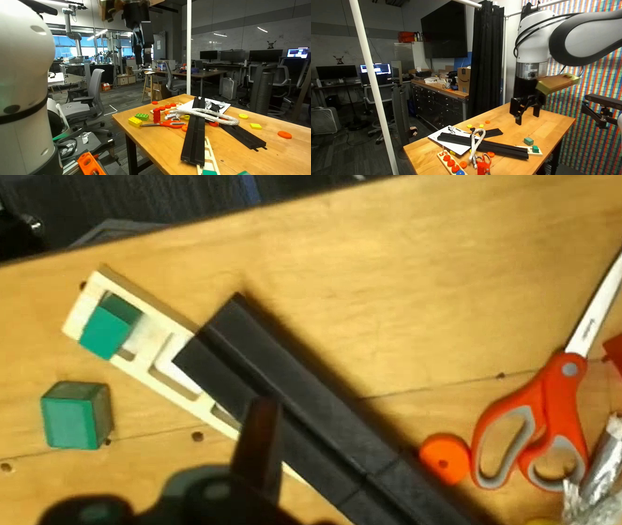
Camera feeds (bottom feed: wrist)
check: width of the orange disc near (446, 459) < 5 cm? yes
I'm wondering how far the orange disc near (446, 459) is from the pale slatted wooden rack near (148, 367). 22.4 cm
Estimate the camera's range to the orange disc near (446, 459). 49.5 cm
